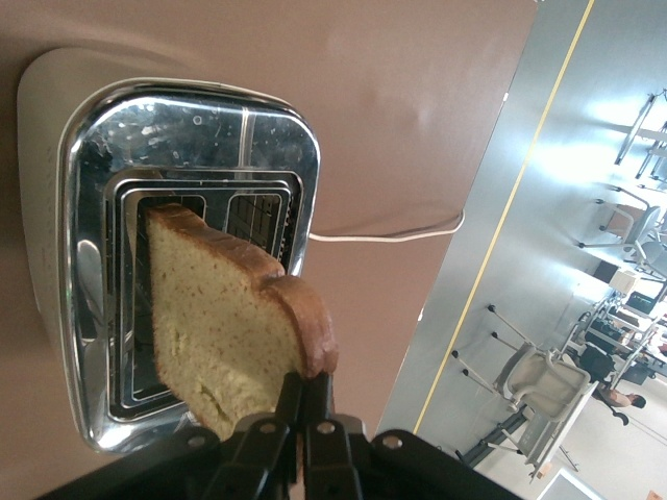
Which object, point (281, 52) or the toaster at pixel (187, 124), has more distance to the camera? Return JSON. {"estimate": "point (281, 52)"}
Which one's further back, point (364, 65) or the bread at pixel (224, 323)? Return JSON. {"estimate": "point (364, 65)"}
Say the depth of point (118, 430). Answer in inches. Return JSON. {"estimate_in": 10.2}
So which is further, point (292, 159) or point (203, 379)? Return JSON. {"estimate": "point (292, 159)"}
How far is point (132, 431) located from point (203, 379) in inches? Return JSON. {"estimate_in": 4.1}
Is point (332, 131) in front of point (132, 431), as seen from the camera? Return JSON. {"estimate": false}
